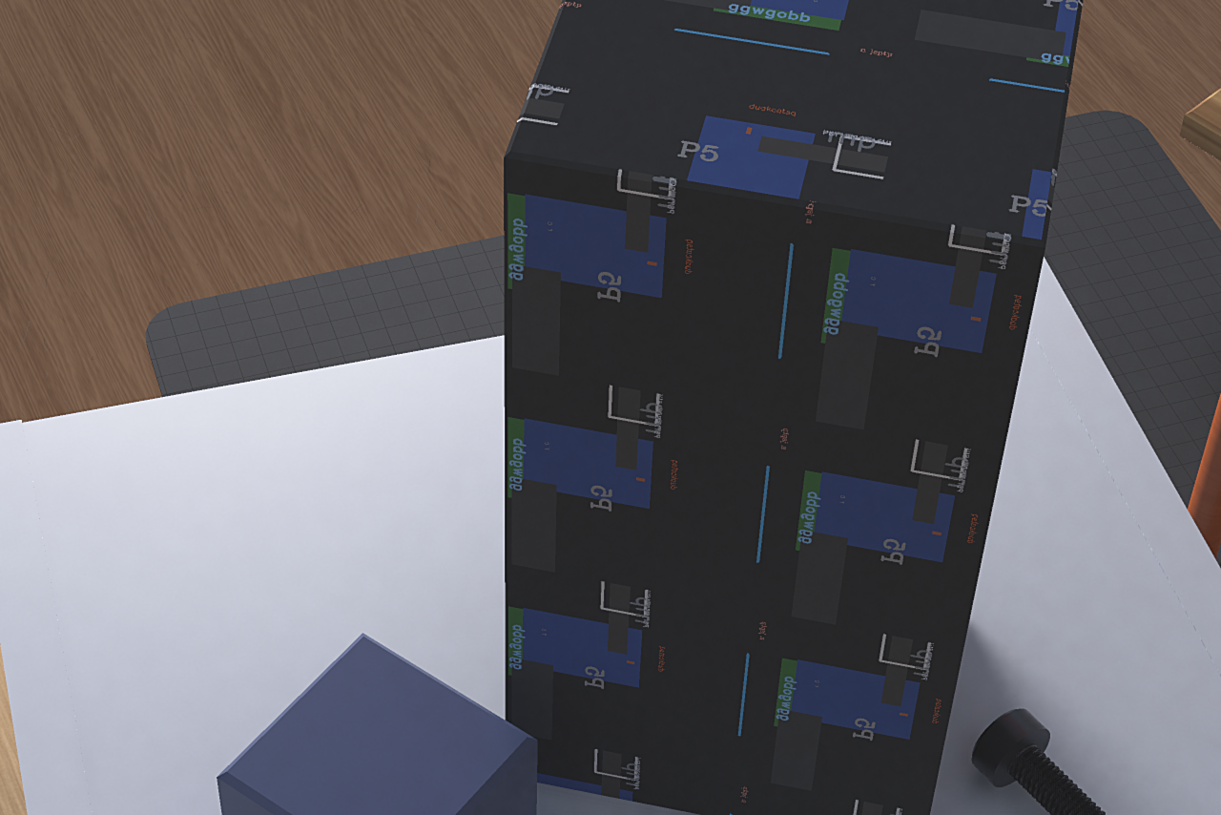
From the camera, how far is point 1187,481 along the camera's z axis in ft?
2.729

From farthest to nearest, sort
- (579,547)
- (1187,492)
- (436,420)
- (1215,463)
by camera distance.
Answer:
(1187,492)
(1215,463)
(436,420)
(579,547)

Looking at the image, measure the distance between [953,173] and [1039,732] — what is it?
154mm

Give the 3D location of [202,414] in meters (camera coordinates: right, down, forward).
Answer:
(-0.090, 0.002, 0.582)

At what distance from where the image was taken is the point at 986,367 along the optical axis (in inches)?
16.11

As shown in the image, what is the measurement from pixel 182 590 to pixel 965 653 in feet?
0.535

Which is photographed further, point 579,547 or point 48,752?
point 48,752

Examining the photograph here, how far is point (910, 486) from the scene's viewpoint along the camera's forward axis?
0.432 meters

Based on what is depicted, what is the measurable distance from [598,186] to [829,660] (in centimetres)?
11.3

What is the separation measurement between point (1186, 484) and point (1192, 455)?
0.013 metres

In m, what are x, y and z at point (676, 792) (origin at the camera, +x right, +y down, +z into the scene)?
(0.013, 0.074, 0.509)

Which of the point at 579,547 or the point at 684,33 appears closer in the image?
the point at 684,33

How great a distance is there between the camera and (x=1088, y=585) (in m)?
0.556

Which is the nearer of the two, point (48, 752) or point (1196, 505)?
point (48, 752)

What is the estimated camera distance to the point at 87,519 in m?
0.561

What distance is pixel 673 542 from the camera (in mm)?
455

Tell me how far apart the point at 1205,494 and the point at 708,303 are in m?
0.270

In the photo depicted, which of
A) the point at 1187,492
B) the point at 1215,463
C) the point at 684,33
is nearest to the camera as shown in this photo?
the point at 684,33

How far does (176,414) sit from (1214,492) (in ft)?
0.828

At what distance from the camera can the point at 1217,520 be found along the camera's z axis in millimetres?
651

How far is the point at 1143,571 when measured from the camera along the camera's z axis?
1.834 ft

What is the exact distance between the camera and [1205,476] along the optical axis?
2.108 ft

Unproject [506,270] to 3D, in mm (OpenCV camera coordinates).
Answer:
(-17, -22, 417)
